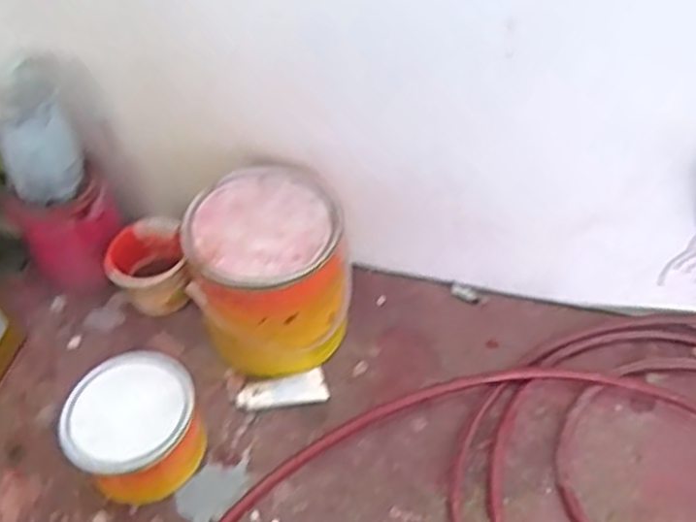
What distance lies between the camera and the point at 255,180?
75.7 centimetres

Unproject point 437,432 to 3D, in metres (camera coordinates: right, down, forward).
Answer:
(0.091, 0.174, 0.748)

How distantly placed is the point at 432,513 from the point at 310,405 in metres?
0.164

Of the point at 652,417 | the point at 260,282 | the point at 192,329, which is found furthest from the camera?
the point at 192,329

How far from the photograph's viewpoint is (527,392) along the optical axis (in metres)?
0.770

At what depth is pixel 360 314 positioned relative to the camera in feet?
2.797

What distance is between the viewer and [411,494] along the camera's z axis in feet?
2.328

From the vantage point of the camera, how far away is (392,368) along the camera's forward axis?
2.622ft

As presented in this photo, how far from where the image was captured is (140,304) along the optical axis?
0.817 m

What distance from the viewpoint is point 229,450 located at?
2.449ft

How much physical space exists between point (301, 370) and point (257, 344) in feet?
0.226

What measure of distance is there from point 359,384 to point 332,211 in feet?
0.626

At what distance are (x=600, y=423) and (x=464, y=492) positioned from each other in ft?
0.529

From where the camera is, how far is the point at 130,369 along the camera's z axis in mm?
722

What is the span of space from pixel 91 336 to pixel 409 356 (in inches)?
14.39

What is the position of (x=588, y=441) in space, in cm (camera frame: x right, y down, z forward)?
(24.0, 18.1, 73.6)

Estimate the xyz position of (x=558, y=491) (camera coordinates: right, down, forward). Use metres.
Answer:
(0.201, 0.220, 0.703)

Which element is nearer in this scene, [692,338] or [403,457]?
[403,457]

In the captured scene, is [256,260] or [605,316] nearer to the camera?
[256,260]

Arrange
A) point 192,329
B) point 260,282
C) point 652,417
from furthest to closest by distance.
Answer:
point 192,329
point 652,417
point 260,282

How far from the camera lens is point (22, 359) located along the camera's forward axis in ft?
2.713

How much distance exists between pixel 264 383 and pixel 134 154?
328mm

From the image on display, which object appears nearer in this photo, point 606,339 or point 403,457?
point 403,457
